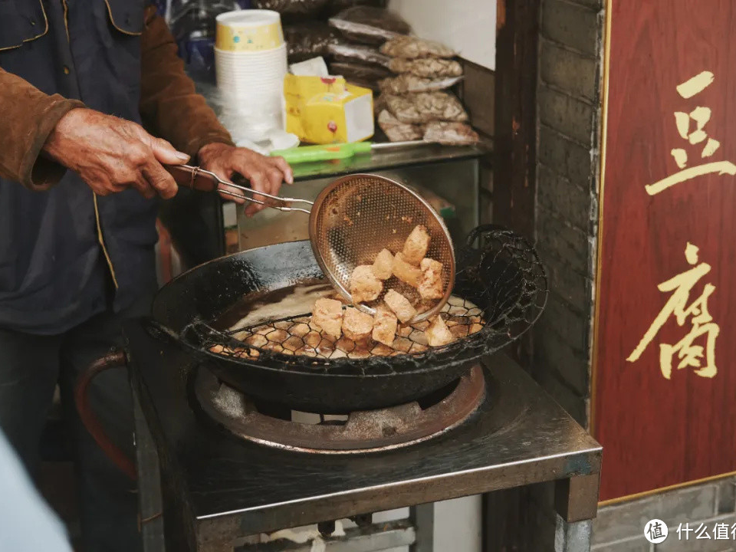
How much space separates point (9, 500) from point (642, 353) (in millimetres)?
2007

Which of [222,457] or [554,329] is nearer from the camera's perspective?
[222,457]

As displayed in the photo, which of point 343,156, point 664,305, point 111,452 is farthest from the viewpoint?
point 343,156

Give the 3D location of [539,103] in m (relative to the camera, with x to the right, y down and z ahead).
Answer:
(0.43, -0.43, 2.48)

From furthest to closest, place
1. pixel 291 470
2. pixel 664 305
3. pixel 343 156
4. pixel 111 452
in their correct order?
pixel 343 156
pixel 664 305
pixel 111 452
pixel 291 470

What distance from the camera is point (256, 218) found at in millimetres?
2759

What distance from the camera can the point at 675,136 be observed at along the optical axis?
7.46ft

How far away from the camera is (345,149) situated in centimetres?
289

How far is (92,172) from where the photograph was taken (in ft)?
5.86

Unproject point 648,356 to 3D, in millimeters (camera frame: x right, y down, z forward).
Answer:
(695, 201, 2451)

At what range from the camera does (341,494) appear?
1523mm

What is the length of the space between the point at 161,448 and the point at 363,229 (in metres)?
0.56

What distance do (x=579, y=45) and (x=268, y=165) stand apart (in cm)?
76

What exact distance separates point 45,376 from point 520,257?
1.31 m

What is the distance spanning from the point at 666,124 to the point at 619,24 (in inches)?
10.5

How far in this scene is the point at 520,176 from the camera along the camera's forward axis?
2577 mm

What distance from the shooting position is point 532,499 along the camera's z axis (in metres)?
2.80

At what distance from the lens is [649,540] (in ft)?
8.68

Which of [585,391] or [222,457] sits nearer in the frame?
[222,457]

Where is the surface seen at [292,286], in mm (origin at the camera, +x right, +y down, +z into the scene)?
(-160, 22, 2093)

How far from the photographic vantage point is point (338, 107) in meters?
2.96

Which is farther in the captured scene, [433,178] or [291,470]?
[433,178]

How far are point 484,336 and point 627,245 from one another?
0.87 meters
